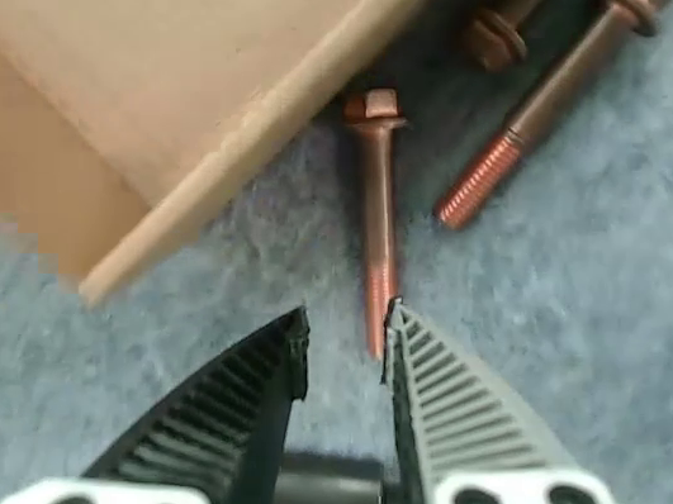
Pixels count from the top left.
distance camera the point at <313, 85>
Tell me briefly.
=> In this image, the depth of the point at <313, 85> is roughly 10.3 cm.
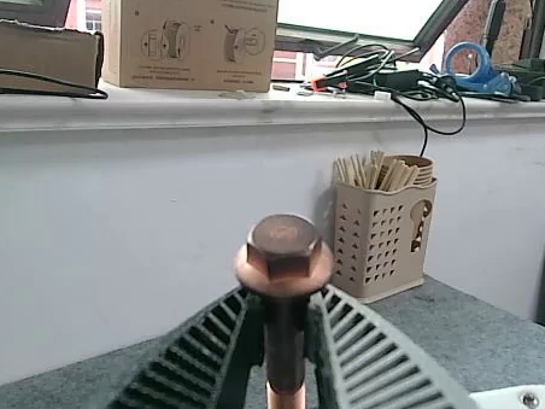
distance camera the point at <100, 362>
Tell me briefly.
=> In this image, the depth of the point at <100, 362> is roughly 54.6 cm.
